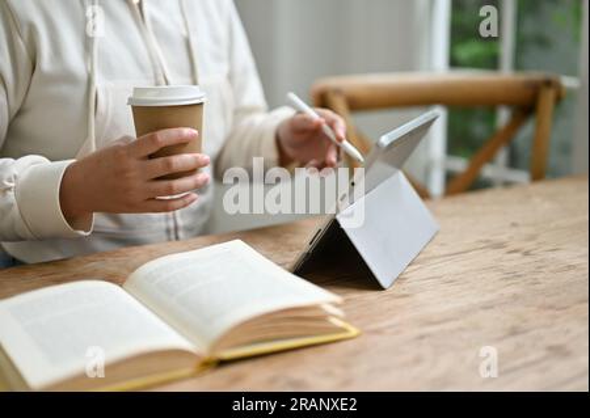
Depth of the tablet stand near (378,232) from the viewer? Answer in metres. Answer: 1.424 metres
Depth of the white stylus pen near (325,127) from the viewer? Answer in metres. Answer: 1.612 metres
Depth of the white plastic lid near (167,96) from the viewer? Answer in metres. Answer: 1.339 metres
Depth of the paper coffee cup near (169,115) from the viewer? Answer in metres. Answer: 1.349 metres
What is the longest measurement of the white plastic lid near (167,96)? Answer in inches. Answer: 3.2 inches
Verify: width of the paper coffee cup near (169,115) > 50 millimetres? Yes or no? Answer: yes
